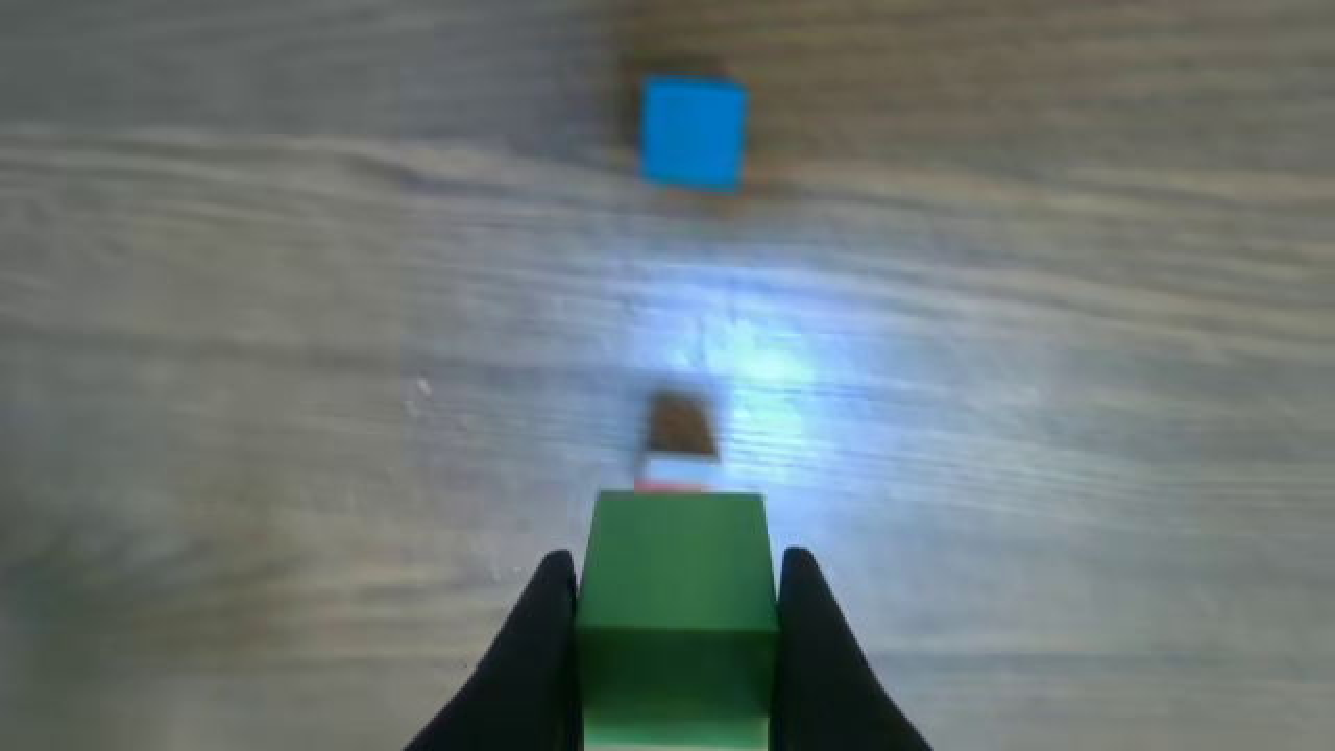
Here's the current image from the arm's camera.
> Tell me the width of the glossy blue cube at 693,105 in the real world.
To grasp the glossy blue cube at 693,105, the gripper must open about 28 millimetres.
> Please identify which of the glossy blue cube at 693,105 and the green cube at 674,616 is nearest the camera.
Depth-wise, of the glossy blue cube at 693,105 and the green cube at 674,616, the nearer is the green cube.
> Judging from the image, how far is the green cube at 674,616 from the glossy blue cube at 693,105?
distance from the green cube at 674,616 to the glossy blue cube at 693,105 is roughly 145 millimetres
